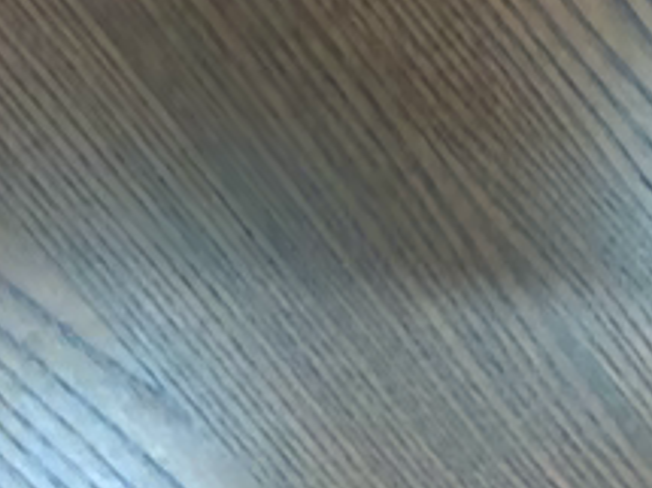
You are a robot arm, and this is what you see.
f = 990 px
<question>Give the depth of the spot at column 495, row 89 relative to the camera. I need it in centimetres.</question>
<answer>about 22.9 cm</answer>
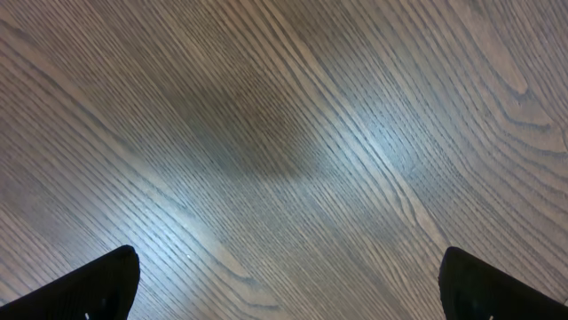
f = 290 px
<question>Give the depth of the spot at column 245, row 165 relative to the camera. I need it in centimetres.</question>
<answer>about 24.1 cm</answer>
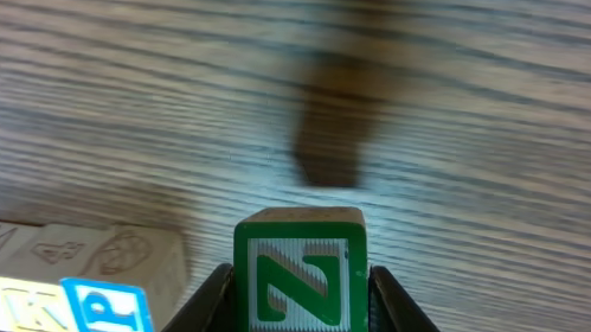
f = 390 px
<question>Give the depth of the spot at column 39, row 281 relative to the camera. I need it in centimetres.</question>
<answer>about 13.3 cm</answer>
